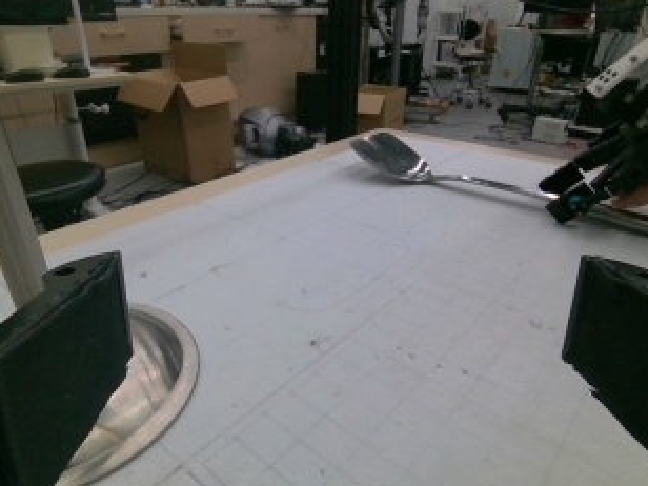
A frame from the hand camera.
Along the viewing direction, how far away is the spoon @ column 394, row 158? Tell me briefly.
56 centimetres, roughly.
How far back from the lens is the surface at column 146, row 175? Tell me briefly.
Looks like 244 centimetres.
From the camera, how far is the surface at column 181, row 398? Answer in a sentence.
It's 23 centimetres away.
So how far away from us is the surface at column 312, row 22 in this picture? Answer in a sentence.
That's 331 centimetres.
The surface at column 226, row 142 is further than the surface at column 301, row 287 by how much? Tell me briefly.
200 centimetres behind.
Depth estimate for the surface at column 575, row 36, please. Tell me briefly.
391 centimetres.
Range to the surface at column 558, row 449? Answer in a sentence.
Its depth is about 22 centimetres.
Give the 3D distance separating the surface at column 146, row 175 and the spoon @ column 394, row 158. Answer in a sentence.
That's roughly 217 centimetres.
